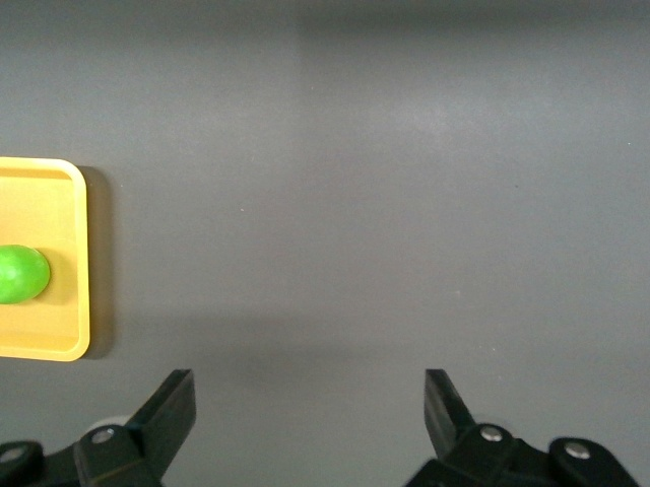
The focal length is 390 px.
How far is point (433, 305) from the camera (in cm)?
50.1
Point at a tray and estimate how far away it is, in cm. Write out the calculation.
Pixel: (44, 213)
Edge pixels: (44, 159), (44, 359)
Span in pixels = 359 - 159 = 200 px
Real span: about 26.8 cm
Distance = focal length * real span / span in pixels = 390 * 26.8 / 200 = 52.3 cm
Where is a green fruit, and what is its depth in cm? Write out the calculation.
Pixel: (23, 264)
Edge pixels: (24, 247), (24, 300)
Span in pixels = 300 - 247 = 53 px
Real span: about 6.9 cm
Distance = focal length * real span / span in pixels = 390 * 6.9 / 53 = 50.8 cm
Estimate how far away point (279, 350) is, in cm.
52.6
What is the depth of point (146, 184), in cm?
51.5
